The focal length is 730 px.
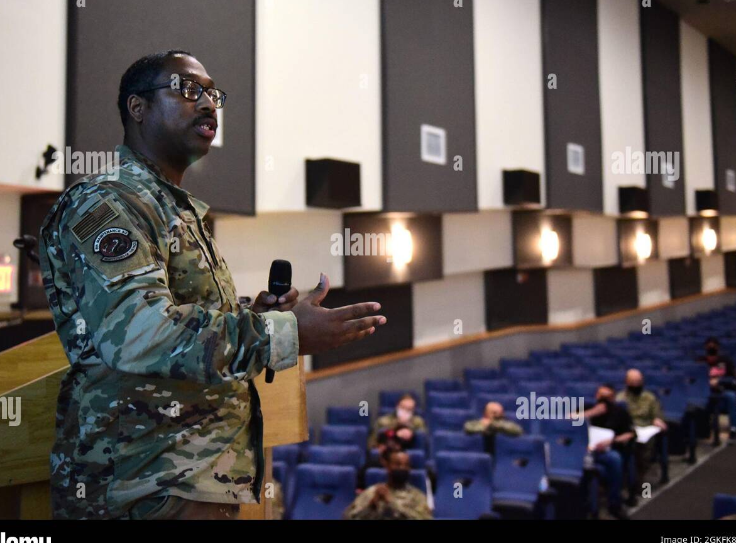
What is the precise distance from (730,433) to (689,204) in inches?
356

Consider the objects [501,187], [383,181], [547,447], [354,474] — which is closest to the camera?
[354,474]

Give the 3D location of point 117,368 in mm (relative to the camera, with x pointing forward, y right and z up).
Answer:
(1097, -380, -147)

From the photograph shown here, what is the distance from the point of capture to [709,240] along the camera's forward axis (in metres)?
18.3

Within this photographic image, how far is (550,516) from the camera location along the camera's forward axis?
15.5 ft

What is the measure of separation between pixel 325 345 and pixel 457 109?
26.5 ft

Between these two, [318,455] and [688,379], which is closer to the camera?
[318,455]

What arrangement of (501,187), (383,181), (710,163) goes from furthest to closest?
(710,163) > (501,187) > (383,181)

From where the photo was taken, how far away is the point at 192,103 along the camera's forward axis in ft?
4.44

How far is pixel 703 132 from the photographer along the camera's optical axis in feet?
55.2

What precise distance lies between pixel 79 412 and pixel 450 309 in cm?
946

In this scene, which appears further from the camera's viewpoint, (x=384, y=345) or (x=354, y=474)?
(x=384, y=345)

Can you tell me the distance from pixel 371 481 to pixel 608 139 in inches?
392

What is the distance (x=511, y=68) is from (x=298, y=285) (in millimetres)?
5244

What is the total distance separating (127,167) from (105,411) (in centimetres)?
43

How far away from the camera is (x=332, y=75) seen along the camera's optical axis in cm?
716

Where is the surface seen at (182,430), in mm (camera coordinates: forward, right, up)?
(1214, -311, -265)

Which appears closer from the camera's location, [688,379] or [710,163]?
[688,379]

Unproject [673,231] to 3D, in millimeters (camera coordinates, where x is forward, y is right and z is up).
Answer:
(16319, 6845, 901)

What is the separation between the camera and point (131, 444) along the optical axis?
119 centimetres

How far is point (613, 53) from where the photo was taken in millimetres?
13001

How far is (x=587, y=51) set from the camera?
1213cm

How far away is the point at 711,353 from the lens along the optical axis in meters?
9.65
